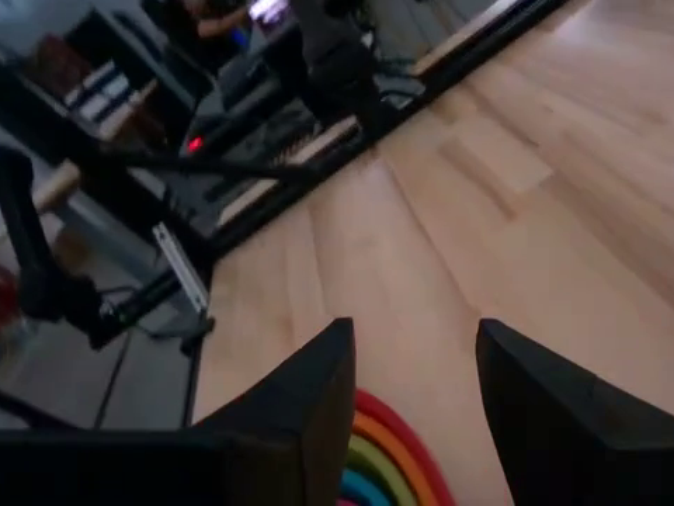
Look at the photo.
The image puts the spot at (x=336, y=201) at a depth of sixty-five centimetres.
In terms of distance to the camera, between the spot at (x=289, y=194) and the spot at (x=235, y=96) the larger belongs to the spot at (x=235, y=96).
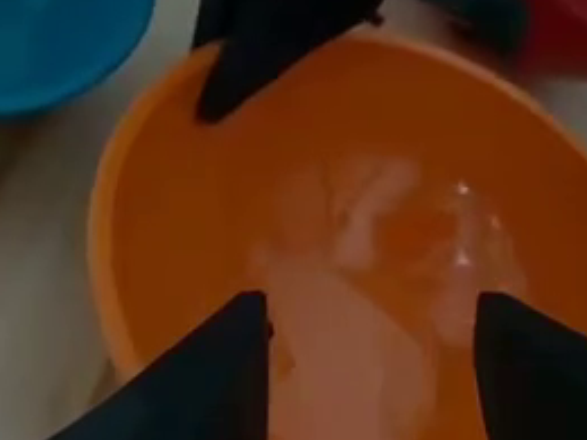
The image puts the spot at (x=317, y=143) at a depth of thirty-three centimetres.
In terms of distance to the camera, between the spot at (x=12, y=420) and the spot at (x=256, y=350) the larger belongs to the spot at (x=12, y=420).
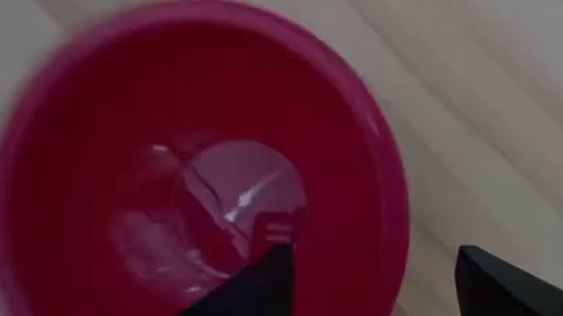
The image puts the spot at (x=114, y=216) at a depth of fifteen centimetres.
